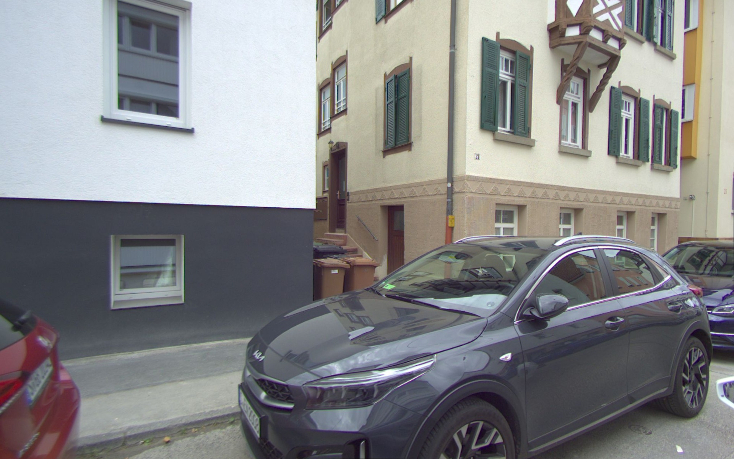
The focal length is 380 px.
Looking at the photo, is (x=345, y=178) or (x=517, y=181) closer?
(x=517, y=181)

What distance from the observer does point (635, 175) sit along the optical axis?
10.4 metres

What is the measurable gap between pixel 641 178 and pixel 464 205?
6984 mm

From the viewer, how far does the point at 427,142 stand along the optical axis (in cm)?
783

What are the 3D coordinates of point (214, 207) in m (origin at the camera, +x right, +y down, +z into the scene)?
(-1.90, -0.29, 4.60)

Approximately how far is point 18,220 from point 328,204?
344 inches

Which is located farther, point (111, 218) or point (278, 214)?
point (278, 214)

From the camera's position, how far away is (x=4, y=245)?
143 inches

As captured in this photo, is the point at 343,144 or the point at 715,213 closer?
the point at 343,144

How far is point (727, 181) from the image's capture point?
13.8 meters

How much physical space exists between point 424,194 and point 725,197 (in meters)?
13.4

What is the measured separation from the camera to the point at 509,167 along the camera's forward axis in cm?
764

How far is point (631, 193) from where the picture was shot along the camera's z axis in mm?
10218

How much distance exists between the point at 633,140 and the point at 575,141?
8.52ft

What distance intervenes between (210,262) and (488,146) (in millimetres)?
5416

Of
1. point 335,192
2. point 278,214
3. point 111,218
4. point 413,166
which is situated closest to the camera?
point 111,218

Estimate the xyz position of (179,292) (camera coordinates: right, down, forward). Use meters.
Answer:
(-2.21, 0.67, 4.36)

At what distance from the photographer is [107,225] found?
4032 mm

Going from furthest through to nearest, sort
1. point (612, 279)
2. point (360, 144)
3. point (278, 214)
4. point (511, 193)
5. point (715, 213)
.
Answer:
point (715, 213) > point (360, 144) > point (511, 193) > point (278, 214) > point (612, 279)

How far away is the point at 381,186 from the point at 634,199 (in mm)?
7101

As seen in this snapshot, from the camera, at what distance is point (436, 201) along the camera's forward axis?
298 inches

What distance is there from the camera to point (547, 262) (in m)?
2.55

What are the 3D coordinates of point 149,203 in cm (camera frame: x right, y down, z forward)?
(-249, -31, 425)
